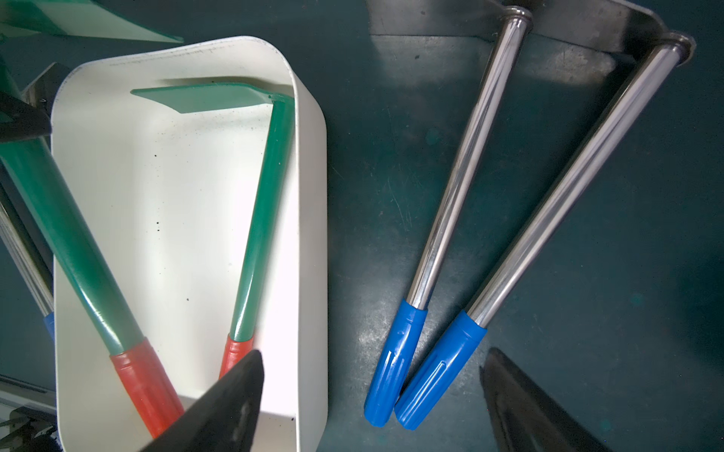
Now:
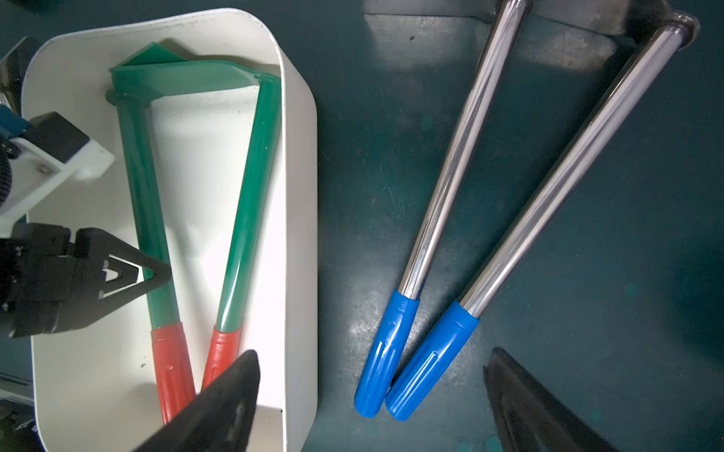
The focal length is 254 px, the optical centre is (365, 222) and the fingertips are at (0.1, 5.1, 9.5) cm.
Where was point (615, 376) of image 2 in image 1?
[624, 386]
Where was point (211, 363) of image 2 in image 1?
[225, 371]
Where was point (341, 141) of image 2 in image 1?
[349, 155]
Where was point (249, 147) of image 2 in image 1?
[262, 162]
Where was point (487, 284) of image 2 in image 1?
[493, 295]
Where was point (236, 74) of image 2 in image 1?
[251, 94]
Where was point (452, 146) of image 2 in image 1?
[458, 159]
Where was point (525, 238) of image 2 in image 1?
[530, 250]
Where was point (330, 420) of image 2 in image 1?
[341, 429]
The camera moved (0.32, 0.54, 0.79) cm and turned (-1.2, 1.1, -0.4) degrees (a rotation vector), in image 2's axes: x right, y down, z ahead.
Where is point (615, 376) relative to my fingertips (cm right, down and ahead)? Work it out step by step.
Same point in image 1: (624, 386)
Lens distortion: small
Without the rotation = (624, 386) rotated by (1.2, -1.1, 0.4) degrees = (610, 377)
Shift in x = 610 - 615 = -5 px, too small to triangulate
Estimated depth: about 20.9 cm
Right of the camera: about 20.6 cm
Down from the camera: about 11.8 cm
From the fingertips = (right, down, depth) - fingertips = (20.6, 11.8, 20.9) - (0.1, 5.1, 9.5) = (20.5, 6.7, 11.4) cm
If I closed now, would that point be between the fingertips? no
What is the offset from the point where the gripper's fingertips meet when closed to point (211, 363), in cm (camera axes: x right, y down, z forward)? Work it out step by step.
Same point in image 1: (225, 371)
Lens distortion: small
Without the rotation = (225, 371) rotated by (1.2, -1.1, 0.4) degrees = (219, 365)
Shift in x = 219 - 211 = 8 px, too small to triangulate
Estimated depth: about 25.7 cm
Right of the camera: about -15.7 cm
Down from the camera: about 13.3 cm
From the fingertips = (right, down, depth) - fingertips = (-15.7, 13.3, 25.7) - (0.1, 5.1, 9.5) = (-15.8, 8.2, 16.2) cm
If I closed now, would that point be between the fingertips? no
